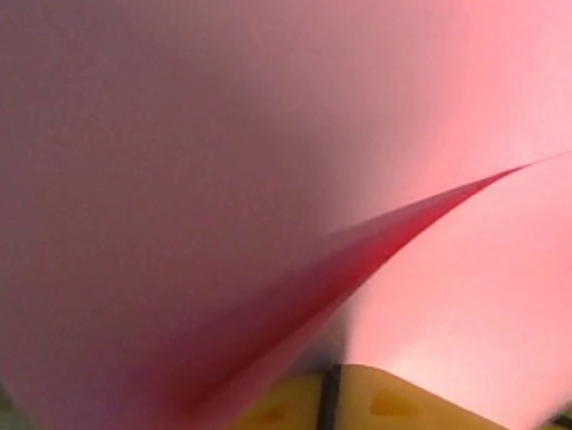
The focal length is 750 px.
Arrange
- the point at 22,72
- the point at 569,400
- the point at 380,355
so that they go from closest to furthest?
the point at 22,72 < the point at 380,355 < the point at 569,400

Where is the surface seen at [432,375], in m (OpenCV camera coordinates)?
(0.021, 0.023, 0.112)

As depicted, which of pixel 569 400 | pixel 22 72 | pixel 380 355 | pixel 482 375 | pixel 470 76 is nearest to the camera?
pixel 22 72

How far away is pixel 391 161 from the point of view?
0.239 feet

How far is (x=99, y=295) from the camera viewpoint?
0.202 ft

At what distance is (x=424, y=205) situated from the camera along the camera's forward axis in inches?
3.20

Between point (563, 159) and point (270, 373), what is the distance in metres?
0.045

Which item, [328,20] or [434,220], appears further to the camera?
[434,220]

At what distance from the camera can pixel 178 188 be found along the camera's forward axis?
0.059m

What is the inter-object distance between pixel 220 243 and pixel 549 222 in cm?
5.4

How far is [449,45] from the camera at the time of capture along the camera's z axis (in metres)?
0.067

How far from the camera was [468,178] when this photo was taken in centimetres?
8.3

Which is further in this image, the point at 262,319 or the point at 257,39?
the point at 262,319

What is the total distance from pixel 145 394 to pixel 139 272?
0.053 feet

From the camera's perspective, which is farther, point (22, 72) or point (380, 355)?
point (380, 355)

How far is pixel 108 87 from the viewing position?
0.163 feet

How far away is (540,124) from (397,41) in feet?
0.099

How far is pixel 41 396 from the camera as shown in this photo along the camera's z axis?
0.066 m

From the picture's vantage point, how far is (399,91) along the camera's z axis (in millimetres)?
67

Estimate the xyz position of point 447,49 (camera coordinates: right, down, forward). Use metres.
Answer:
(0.015, -0.015, 0.067)

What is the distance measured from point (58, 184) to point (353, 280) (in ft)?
0.127

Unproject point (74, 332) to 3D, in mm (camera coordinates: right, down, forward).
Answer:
(-17, 9, 63)
